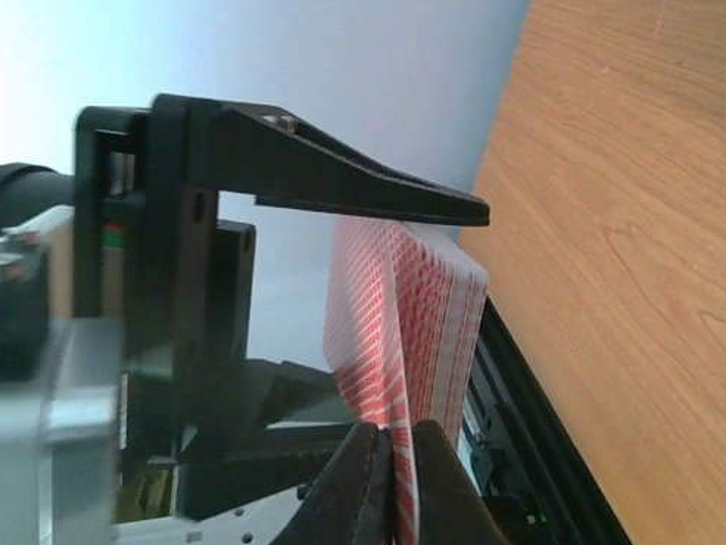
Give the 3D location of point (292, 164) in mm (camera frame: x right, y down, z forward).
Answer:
(-17, -26, 139)

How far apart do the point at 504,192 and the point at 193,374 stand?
0.352 meters

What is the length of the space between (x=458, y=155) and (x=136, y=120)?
44.2 cm

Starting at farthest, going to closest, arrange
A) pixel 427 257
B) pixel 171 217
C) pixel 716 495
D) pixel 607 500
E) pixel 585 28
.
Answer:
pixel 585 28 → pixel 607 500 → pixel 716 495 → pixel 171 217 → pixel 427 257

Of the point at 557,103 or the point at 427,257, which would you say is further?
the point at 557,103

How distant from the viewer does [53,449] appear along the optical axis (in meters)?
0.087

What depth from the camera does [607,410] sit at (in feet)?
1.041

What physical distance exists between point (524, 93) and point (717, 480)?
302 mm

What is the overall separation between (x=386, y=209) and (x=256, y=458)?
75 mm

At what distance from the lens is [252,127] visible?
0.135 m

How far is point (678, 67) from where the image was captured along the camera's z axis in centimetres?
27.6

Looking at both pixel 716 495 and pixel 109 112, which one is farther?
pixel 716 495

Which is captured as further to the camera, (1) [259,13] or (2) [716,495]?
(1) [259,13]

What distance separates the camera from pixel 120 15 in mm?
452

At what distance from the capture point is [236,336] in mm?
190

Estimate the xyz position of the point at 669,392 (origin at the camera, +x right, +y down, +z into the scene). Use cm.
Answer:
(14.8, 5.8, 27.2)

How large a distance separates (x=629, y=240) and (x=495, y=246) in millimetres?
166

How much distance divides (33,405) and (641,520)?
29.3cm

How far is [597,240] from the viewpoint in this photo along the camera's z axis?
13.20 inches

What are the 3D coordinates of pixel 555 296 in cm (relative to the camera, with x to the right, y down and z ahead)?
(12.7, 1.6, 37.5)

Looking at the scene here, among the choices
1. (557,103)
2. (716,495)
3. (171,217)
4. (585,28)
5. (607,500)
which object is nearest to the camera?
(171,217)

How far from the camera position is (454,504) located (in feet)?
0.213

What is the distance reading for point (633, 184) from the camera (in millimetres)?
305
